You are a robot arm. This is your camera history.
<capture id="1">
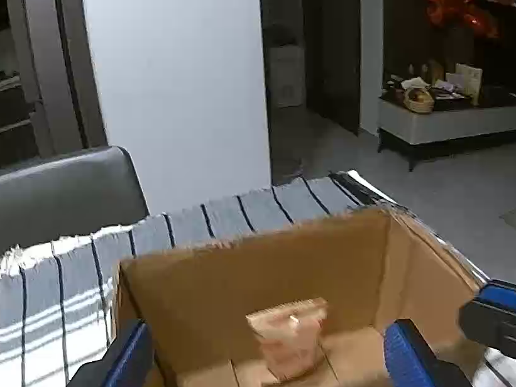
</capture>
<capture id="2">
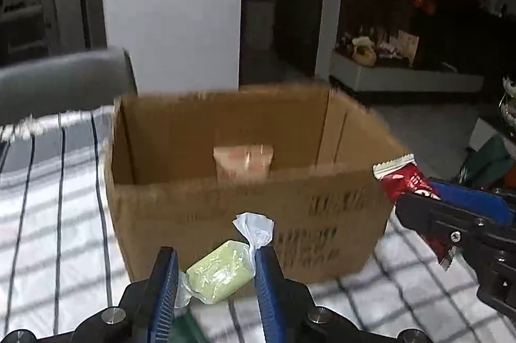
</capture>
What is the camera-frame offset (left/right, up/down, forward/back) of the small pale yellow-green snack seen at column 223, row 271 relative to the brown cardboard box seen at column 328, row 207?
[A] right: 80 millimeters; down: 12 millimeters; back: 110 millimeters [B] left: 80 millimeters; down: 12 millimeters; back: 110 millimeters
B
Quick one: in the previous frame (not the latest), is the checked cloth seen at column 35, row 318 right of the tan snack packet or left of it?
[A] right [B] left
B
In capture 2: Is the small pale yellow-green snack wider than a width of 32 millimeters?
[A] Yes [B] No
B
